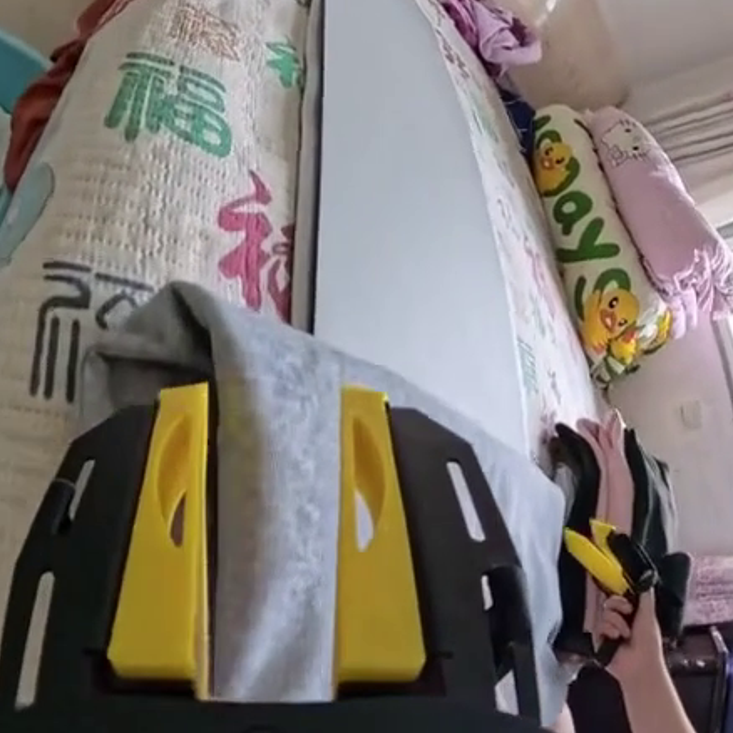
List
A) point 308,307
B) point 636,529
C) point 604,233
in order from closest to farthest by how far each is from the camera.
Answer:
point 308,307 < point 636,529 < point 604,233

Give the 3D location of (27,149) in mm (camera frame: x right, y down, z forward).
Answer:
(-336, -231, 372)

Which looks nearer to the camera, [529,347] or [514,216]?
[529,347]

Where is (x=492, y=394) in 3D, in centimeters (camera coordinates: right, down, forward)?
(17.3, 3.6, 64.0)

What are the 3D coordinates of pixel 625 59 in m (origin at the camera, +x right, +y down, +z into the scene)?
(1.532, -1.692, 2.171)

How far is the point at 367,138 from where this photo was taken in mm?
530

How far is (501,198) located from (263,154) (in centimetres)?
92.9

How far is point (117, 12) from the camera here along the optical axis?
1.146 ft

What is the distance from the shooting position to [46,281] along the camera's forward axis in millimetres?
217

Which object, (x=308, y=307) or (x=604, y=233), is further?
(x=604, y=233)

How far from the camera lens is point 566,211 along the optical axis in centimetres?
177.2

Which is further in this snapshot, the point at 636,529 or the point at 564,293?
the point at 564,293

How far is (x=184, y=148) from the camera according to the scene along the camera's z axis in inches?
12.13

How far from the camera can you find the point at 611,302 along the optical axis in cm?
163.5

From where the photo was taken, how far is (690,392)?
6.561 feet

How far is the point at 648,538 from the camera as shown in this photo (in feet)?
2.680

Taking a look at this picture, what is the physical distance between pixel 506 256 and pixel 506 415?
0.470 metres

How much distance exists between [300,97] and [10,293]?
0.392m

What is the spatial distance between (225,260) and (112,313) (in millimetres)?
102

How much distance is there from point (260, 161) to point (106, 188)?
159 millimetres

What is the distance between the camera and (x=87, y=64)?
0.311 metres

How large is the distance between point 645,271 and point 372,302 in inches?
62.18

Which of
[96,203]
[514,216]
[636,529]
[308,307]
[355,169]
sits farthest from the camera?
[514,216]
